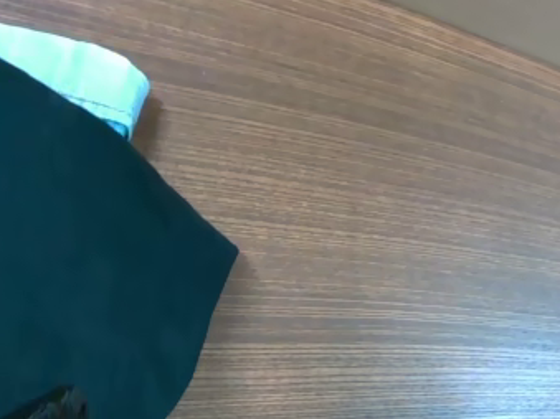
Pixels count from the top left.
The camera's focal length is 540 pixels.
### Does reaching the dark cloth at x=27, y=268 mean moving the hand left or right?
My answer: left.

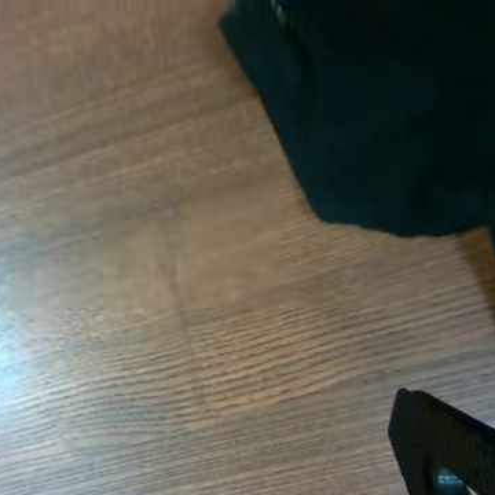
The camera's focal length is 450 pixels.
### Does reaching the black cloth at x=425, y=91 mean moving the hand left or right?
My answer: right.

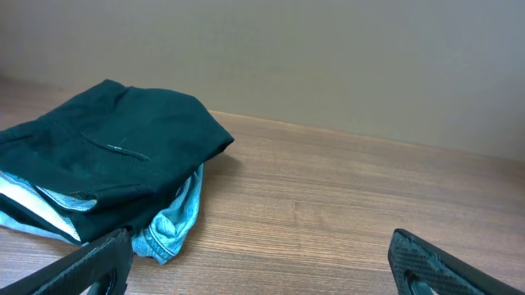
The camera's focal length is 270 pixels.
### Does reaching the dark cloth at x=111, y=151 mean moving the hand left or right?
My answer: left.

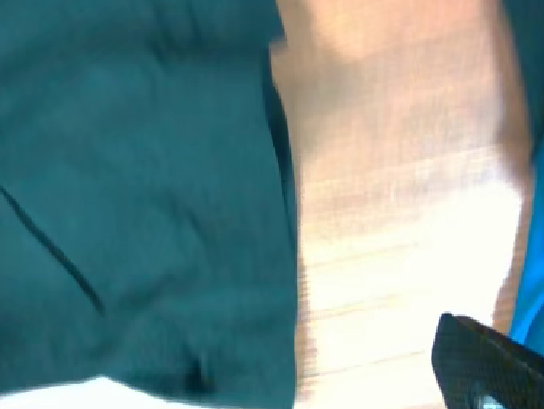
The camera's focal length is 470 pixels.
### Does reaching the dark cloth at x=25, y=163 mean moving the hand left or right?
My answer: left.

